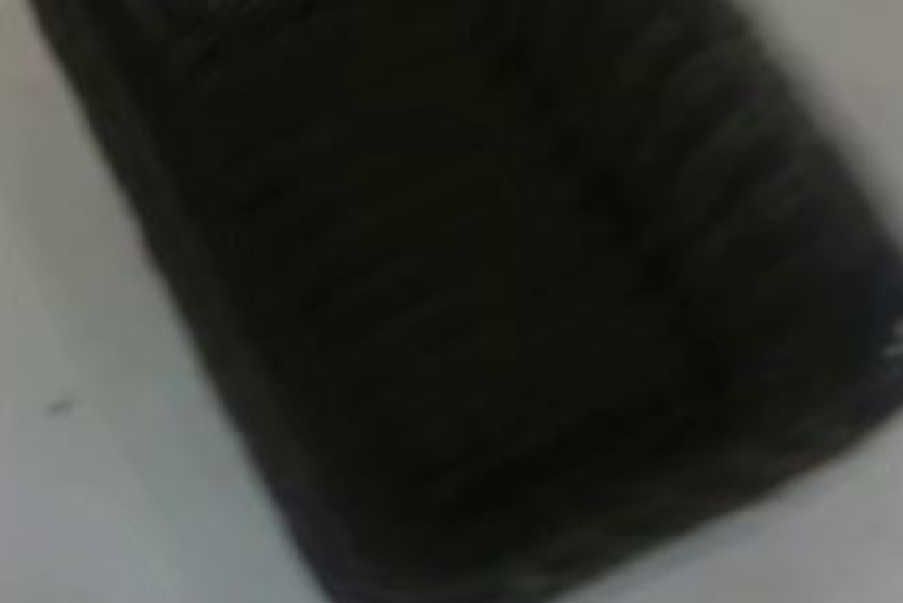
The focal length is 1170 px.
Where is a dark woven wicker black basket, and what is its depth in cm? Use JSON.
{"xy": [486, 289], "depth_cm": 43.9}
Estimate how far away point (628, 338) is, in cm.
42.5
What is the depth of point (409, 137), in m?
0.459
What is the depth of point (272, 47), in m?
0.474
